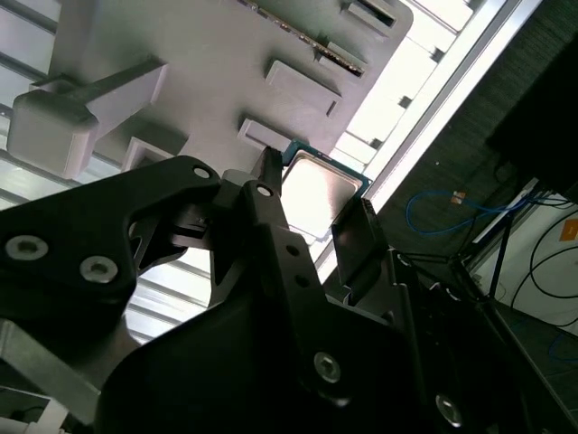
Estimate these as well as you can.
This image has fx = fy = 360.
Please verify whether the lens is less than 23 centimeters from the cpu seen at (318, 189).
yes

Can you tell how far point (349, 258) is from the camera in cm? Just the number.
13.9

Give the depth of point (205, 14) relative to the camera. Answer in cm. Just the number.
24.6

